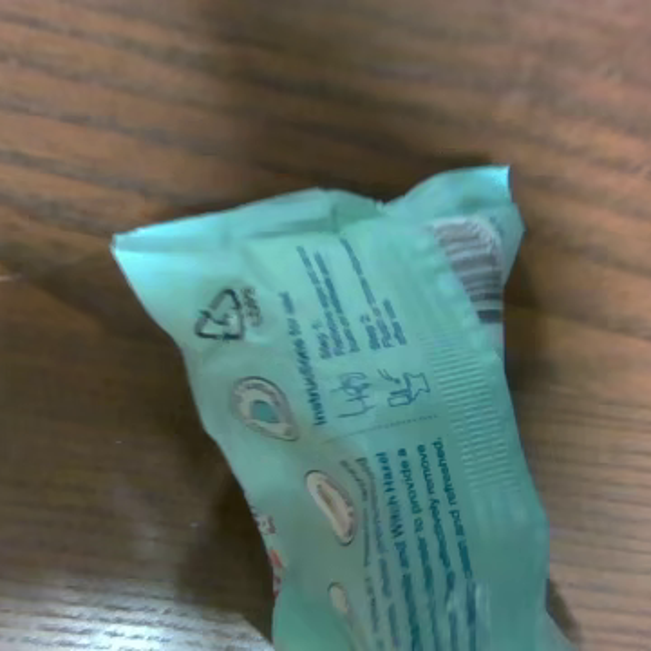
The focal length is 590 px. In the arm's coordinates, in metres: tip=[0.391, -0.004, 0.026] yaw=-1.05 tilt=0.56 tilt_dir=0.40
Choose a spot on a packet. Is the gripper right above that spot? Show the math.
Packet: pixel (319, 292)
Going straight down, the gripper lands at: (256, 524)
Offset right in the picture ≈ 0.010 m
Offset up in the picture ≈ 0.039 m
Picture right, in the arm's axes = (cos(yaw), sin(yaw)) = (cos(-1.05), sin(-1.05)) = (0.498, -0.867)
Picture up, in the arm's axes = (-sin(yaw), cos(yaw)) = (0.867, 0.498)
Move = offset right × picture right + offset up × picture up = 0.010 × (0.498, -0.867) + 0.039 × (0.867, 0.498) = (0.039, 0.011) m
New position = tip + move = (0.391, -0.004) + (0.039, 0.011) = (0.430, 0.007) m
Distance to move = √(0.039² + 0.011²) = 0.041 m
Lined up (within 0.02 m)? 0.041 ≥ 0.02, so no
